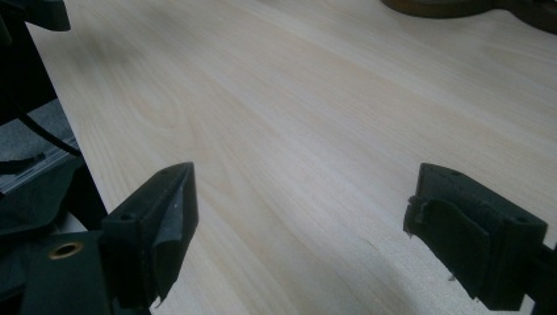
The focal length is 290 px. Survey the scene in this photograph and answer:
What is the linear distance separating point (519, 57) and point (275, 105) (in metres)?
0.16

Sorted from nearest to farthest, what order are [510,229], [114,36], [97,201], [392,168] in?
1. [510,229]
2. [392,168]
3. [97,201]
4. [114,36]

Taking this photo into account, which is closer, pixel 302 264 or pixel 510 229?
pixel 510 229

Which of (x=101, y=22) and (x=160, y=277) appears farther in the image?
(x=101, y=22)

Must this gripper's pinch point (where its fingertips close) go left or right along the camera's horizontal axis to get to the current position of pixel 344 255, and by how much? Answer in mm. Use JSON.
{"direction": "right", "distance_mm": 22}

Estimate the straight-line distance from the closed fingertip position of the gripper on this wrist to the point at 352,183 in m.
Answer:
0.05

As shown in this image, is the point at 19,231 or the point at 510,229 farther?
the point at 19,231

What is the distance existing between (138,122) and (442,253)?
0.676 feet

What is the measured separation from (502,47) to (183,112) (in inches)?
8.84

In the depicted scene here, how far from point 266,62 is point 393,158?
12.8cm

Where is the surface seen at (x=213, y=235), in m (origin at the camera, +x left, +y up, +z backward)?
(0.033, -0.040, -0.147)

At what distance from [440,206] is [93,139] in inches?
8.83

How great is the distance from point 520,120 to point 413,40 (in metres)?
0.09

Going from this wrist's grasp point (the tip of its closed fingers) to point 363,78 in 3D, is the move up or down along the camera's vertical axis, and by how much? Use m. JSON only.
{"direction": "up", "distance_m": 0.061}

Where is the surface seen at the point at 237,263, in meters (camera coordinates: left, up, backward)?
(0.020, -0.051, -0.136)

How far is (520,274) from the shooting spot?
0.210 ft

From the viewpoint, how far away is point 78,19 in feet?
1.15

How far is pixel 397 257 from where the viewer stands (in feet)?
0.41

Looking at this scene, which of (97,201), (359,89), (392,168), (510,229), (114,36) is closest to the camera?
(510,229)

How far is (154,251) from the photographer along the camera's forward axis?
0.216 ft

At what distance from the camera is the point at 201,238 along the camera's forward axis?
0.15 m

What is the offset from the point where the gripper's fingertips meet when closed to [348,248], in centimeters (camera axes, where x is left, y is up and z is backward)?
(-2.4, -3.6, -1.9)

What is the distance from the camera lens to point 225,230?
0.15 meters

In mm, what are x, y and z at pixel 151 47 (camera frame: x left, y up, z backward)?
(122, 106, -275)

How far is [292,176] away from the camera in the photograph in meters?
0.16

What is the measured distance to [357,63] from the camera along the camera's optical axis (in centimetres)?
20.7

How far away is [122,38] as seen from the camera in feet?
0.97
